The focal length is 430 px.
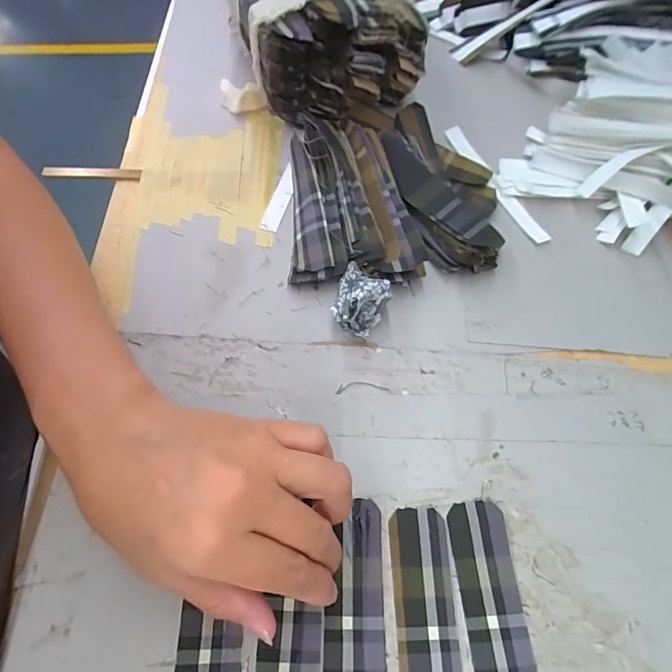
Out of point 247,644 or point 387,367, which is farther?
point 387,367

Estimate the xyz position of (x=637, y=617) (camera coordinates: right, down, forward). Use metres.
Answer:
(0.163, 0.152, 0.230)

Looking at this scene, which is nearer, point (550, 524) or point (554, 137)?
point (550, 524)

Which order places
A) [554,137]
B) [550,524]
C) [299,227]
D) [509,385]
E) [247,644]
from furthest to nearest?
[554,137] > [299,227] > [509,385] > [550,524] > [247,644]

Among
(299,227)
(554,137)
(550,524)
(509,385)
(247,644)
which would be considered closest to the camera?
(247,644)

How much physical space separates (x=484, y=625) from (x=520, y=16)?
537mm

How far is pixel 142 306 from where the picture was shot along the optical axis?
0.995 feet

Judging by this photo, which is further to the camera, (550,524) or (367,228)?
(367,228)

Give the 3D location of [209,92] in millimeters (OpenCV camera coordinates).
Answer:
(-241, -463, 811)

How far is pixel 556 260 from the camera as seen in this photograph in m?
0.341

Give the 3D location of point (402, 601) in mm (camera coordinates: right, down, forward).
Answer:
(36, 143, 230)

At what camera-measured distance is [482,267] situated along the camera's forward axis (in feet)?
1.029

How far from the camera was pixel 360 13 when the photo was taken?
330mm

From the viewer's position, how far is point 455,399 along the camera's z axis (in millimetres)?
284

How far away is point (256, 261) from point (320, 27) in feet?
0.594

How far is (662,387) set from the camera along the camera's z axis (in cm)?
29.1

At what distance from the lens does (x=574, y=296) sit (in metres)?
0.327

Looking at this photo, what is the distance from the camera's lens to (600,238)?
1.138 ft

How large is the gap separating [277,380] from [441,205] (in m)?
0.187

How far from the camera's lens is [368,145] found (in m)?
0.346

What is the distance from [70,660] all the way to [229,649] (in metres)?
0.077

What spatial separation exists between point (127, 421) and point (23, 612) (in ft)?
0.408

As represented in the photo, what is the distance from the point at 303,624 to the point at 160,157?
0.360 metres
